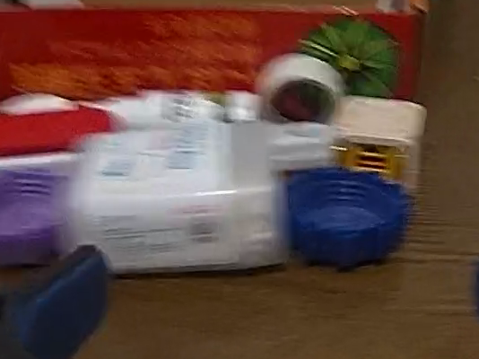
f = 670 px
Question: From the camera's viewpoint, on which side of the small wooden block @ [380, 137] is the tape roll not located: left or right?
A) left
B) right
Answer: B) right

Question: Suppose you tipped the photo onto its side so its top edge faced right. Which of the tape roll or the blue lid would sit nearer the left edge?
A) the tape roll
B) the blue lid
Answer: B) the blue lid

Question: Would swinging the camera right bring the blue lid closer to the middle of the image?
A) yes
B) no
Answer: A) yes

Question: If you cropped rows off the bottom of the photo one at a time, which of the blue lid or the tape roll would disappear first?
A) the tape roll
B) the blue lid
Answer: B) the blue lid

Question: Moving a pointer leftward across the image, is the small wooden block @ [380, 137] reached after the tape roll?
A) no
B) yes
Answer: A) no

